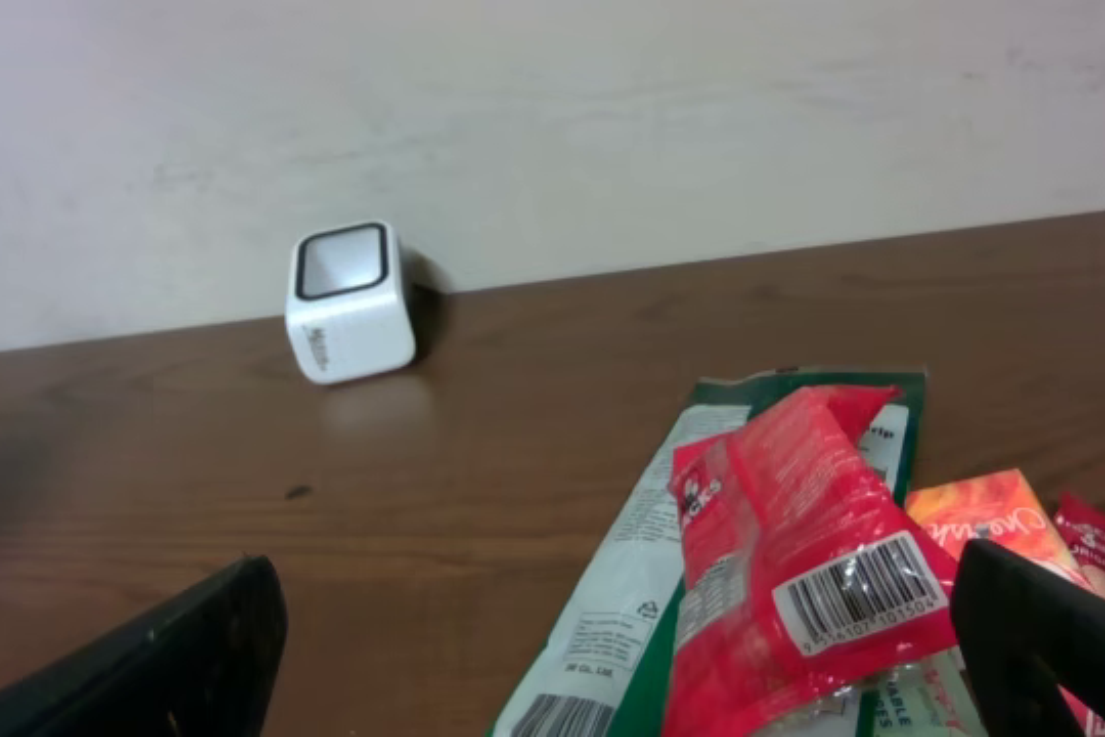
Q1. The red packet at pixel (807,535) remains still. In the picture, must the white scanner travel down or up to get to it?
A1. down

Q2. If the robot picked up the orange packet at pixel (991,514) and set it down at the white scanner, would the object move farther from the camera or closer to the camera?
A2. farther

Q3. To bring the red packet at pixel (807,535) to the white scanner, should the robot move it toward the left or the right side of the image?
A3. left

